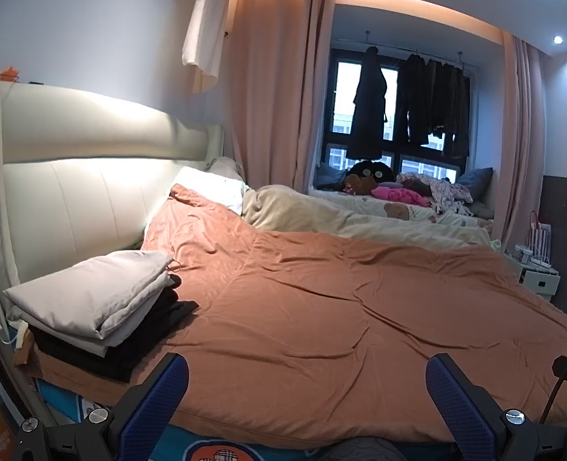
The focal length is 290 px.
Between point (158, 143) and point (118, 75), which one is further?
point (158, 143)

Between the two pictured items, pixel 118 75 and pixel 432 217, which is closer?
pixel 118 75

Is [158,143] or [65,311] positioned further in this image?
[158,143]

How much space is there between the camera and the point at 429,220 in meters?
1.893

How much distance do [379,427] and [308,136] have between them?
1.724 metres

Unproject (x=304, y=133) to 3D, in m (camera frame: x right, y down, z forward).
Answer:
(0.126, -0.634, 1.797)

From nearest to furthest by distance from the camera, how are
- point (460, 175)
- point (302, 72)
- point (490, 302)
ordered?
point (490, 302) → point (302, 72) → point (460, 175)

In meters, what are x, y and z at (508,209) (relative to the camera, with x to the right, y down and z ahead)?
(1.591, -0.214, 1.591)

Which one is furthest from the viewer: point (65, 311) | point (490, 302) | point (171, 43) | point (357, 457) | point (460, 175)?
point (460, 175)

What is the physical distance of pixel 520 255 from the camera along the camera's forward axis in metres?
1.428

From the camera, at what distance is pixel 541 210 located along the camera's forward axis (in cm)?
155.6

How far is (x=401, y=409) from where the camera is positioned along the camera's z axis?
35.3 cm

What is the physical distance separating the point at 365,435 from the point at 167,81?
169.1cm

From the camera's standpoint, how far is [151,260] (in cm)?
57.5

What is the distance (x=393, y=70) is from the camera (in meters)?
2.219

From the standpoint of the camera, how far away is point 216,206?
4.101 feet

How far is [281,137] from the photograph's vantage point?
183.0 cm

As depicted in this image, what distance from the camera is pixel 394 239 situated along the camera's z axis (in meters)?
1.357

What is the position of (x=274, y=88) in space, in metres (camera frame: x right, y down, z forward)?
(-0.072, -0.945, 1.739)

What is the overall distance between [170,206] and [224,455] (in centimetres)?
102.3

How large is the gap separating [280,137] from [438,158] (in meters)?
1.709

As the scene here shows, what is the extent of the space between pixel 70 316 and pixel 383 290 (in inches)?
32.78

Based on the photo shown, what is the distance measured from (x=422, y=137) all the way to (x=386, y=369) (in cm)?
218.9
